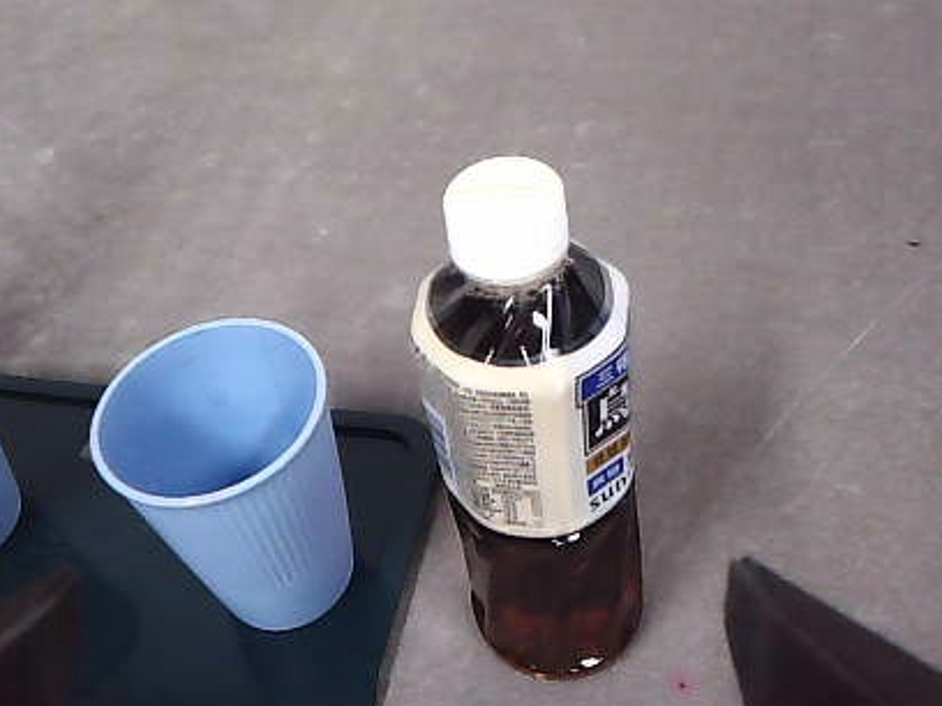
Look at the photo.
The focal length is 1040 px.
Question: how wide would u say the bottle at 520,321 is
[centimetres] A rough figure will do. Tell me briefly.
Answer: Width-wise, the bottle at 520,321 comes in at 6 centimetres.

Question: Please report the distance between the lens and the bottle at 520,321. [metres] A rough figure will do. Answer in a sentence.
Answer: Measured from the camera, the bottle at 520,321 is 0.27 metres away.

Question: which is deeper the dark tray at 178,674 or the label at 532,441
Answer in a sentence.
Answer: Of the two, the dark tray at 178,674 and the label at 532,441, the farther is the dark tray.

